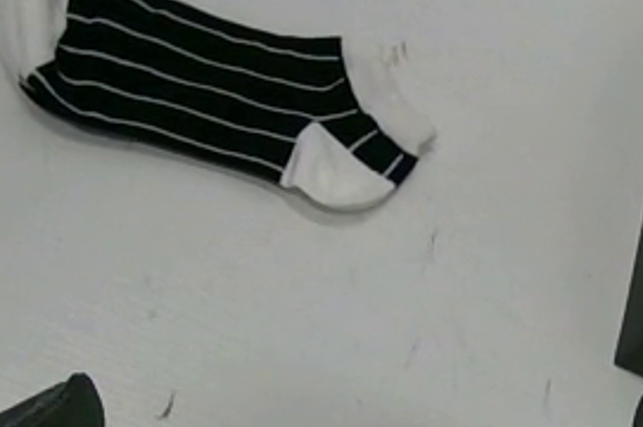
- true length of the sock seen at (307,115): 0.19m
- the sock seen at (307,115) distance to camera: 0.43m
